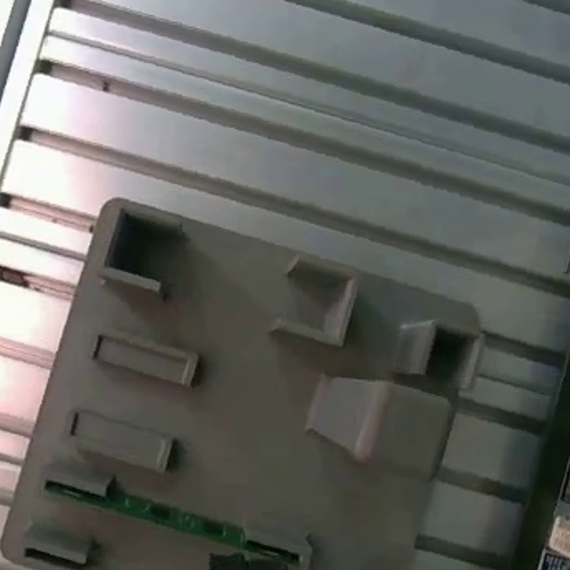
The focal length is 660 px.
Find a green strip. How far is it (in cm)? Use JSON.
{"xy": [121, 502], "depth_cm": 34.0}
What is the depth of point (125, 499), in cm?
34.6
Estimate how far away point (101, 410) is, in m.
0.355
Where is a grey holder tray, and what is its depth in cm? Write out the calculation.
Location: (251, 398)
Edge pixels: (52, 375), (427, 489)
Span in pixels = √((427 - 52)² + (489 - 375)²) = 392 px
True span ≈ 21.4 cm
Depth = focal length × true span / span in pixels = 660 × 21.4 / 392 = 36.0 cm
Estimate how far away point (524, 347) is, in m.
0.368
